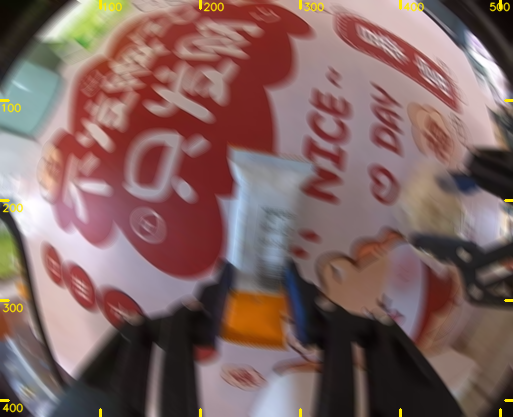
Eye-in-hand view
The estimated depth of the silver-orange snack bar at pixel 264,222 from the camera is 108 mm.
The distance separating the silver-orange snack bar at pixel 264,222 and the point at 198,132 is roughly 88 mm.
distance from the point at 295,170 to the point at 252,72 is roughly 100 mm
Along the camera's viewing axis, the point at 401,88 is 130 mm out.
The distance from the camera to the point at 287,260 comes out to 111 mm.
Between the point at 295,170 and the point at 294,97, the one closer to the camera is the point at 295,170.
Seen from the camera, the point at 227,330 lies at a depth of 106 mm.
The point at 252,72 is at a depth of 134 mm.
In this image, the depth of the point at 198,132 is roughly 137 mm.
